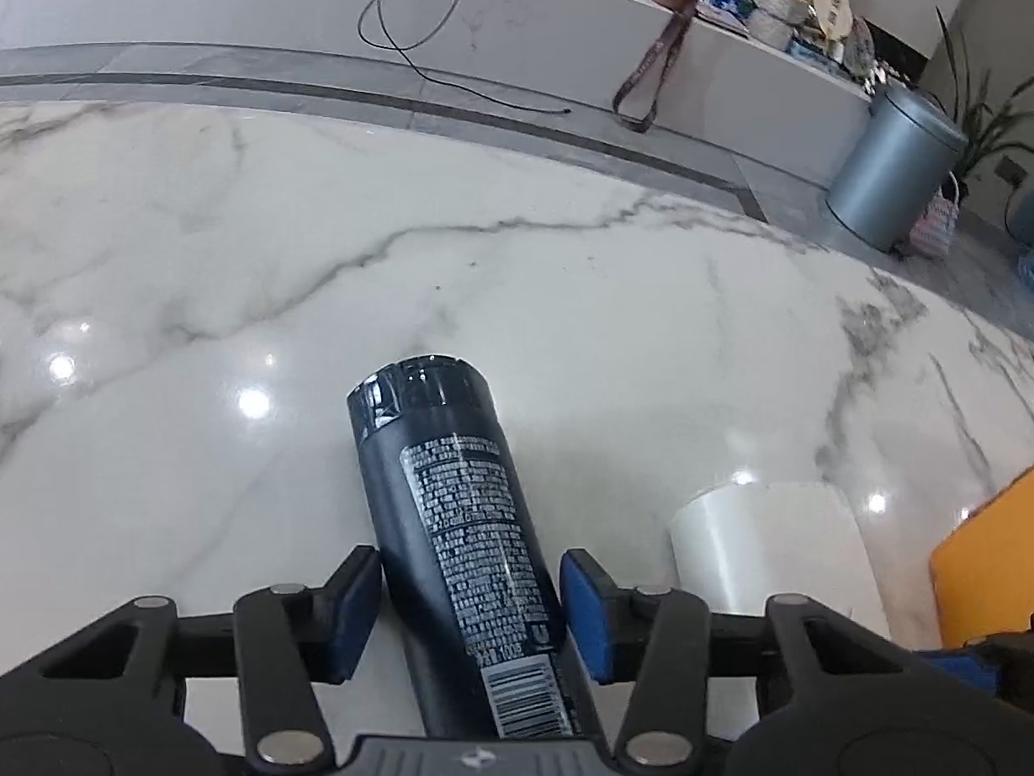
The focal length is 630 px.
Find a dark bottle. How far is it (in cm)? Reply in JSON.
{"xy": [495, 668], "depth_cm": 11.9}
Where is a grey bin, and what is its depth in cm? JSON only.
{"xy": [902, 159], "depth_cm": 114.7}
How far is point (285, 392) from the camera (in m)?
0.20
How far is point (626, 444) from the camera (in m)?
0.21
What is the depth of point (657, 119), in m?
1.37
